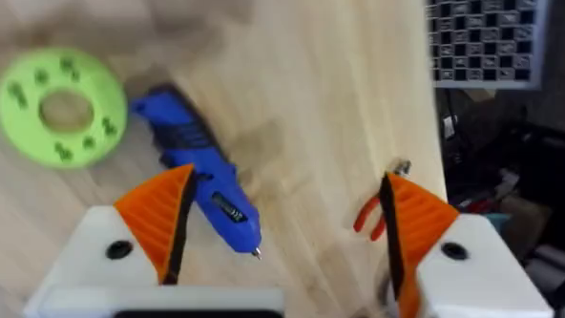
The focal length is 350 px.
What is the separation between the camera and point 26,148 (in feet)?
0.87

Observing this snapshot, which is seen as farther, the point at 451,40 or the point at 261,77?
the point at 451,40

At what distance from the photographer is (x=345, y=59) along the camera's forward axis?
417 millimetres

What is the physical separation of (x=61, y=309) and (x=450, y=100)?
80.51 inches

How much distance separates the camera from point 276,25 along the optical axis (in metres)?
0.36

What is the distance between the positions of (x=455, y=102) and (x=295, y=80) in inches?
71.72

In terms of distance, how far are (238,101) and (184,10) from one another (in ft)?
0.33

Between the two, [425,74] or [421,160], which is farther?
[421,160]

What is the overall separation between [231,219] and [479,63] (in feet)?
4.34

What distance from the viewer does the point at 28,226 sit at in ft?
0.99

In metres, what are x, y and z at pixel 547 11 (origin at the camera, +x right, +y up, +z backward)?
(0.888, 0.494, -1.180)

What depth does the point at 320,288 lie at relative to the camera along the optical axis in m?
0.53

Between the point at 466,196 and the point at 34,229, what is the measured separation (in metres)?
2.02

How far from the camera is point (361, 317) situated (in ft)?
1.98

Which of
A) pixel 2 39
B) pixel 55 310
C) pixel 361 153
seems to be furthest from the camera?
pixel 361 153

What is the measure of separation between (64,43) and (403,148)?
44.5 cm

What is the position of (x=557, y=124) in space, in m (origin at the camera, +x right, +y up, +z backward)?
(2.191, 0.275, -2.806)

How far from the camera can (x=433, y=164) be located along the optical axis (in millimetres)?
581

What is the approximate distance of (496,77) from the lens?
1.34 meters

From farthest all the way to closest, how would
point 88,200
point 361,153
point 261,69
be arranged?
point 361,153, point 261,69, point 88,200

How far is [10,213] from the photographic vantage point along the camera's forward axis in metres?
0.29

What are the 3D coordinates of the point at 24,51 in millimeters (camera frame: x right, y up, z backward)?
(-195, 82, -259)

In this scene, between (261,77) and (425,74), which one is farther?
(425,74)
